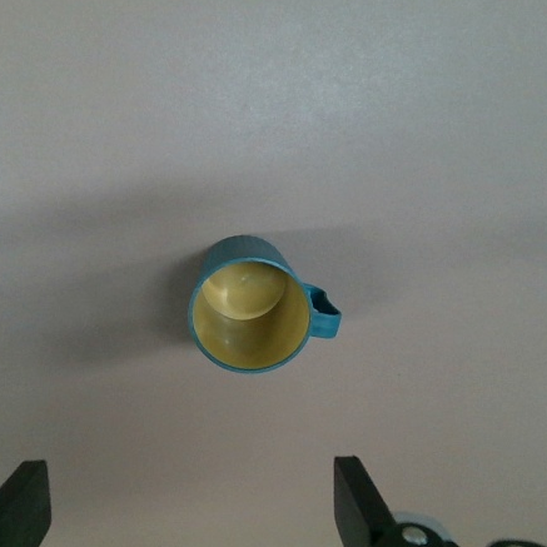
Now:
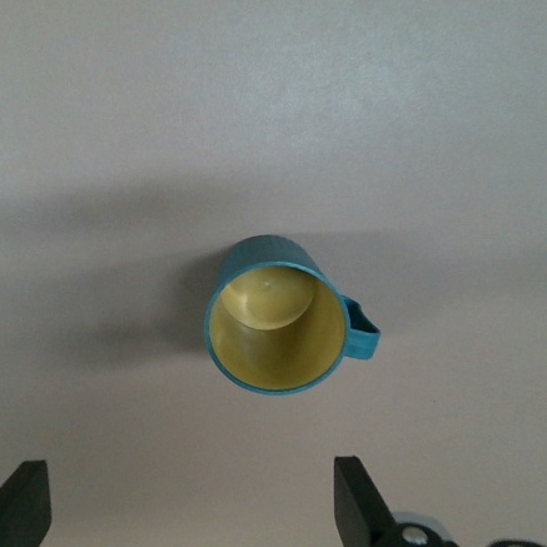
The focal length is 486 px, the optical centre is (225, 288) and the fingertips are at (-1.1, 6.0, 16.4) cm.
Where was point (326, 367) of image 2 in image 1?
[295, 347]
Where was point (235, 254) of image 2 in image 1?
[213, 253]
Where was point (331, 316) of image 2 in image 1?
[298, 303]
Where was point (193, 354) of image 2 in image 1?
[181, 345]
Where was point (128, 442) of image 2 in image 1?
[125, 431]
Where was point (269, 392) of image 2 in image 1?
[249, 371]
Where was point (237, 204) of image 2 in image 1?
[213, 209]
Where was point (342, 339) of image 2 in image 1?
[307, 322]
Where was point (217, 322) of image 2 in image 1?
[199, 314]
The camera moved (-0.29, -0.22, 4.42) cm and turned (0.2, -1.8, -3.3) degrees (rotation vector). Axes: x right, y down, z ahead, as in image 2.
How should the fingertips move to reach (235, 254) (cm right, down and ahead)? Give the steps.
In image 1: (213, 253)
Lens distortion: small
With the camera's turn undone = (213, 253) rotated by (-0.2, 1.8, 3.3) degrees = (230, 255)
Parallax in x = 230 - 235 = -5 px, too small to triangulate
Depth ~ 32.7 cm
Right of the camera = (x - centre x) * depth / focal length = (235 - 225) * 32.7 / 486 = 0.7 cm
Down from the camera = (y - centre y) * depth / focal length = (254 - 288) * 32.7 / 486 = -2.3 cm
From the fingertips = (right, down, depth) - fingertips = (0.7, -2.3, 32.7) - (-1.1, 6.0, 16.4) = (1.8, -8.3, 16.3) cm
Would closing now pinch that exact spot? no
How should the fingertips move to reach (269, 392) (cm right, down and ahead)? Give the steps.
In image 1: (249, 371)
Lens distortion: small
With the camera's turn undone = (249, 371) rotated by (-0.2, 1.8, 3.3) degrees = (259, 375)
Parallax in y = 375 - 392 = -17 px
Pixels from centre = 375 - 288 = 87 px
Depth = (focal length * move down - pixels from centre * move ahead) / parallax = (486 * (-0.22) - 87 * 4.42) / (-17) = (-106.92 - 384.54) / (-17) = -491.46 / (-17) = 28.9 cm
Right of the camera = (x - centre x) * depth / focal length = (269 - 225) * 28.9 / 486 = 2.6 cm
Down from the camera = (y - centre y) * depth / focal length = (392 - 288) * 28.9 / 486 = 6.2 cm
From the fingertips = (right, down, depth) - fingertips = (2.6, 6.2, 28.9) - (-1.1, 6.0, 16.4) = (3.7, 0.2, 12.5) cm
Would closing now pinch that exact spot? no
